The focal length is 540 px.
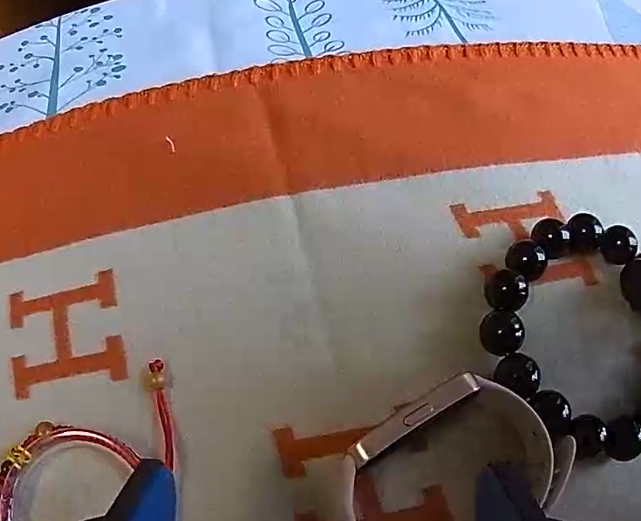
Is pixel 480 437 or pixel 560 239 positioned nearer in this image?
pixel 480 437

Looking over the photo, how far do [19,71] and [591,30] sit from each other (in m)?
0.326

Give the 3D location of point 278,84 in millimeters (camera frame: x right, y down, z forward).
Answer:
(-19, -80, 234)

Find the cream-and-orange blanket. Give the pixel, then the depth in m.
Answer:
(235, 282), 0.185 m

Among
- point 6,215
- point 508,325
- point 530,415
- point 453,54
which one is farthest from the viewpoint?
point 453,54

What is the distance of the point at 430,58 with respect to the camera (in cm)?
24.3

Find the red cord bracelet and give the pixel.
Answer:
(60, 483)

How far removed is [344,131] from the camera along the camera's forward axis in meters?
0.219

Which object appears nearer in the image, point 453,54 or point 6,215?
point 6,215

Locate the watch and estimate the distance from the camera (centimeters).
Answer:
(453, 483), 15.1 centimeters

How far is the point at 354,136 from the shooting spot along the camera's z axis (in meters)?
0.218

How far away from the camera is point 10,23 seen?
765 mm

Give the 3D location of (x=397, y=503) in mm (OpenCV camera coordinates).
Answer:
(23, 73, 148)

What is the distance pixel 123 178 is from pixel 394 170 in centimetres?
10.9

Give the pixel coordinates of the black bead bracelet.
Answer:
(575, 334)

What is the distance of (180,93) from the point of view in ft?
0.761

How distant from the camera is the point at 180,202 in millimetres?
203

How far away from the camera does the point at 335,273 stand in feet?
0.612

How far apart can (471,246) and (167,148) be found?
12.8 centimetres

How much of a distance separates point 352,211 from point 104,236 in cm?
9.5

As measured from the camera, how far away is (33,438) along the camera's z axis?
0.153 metres
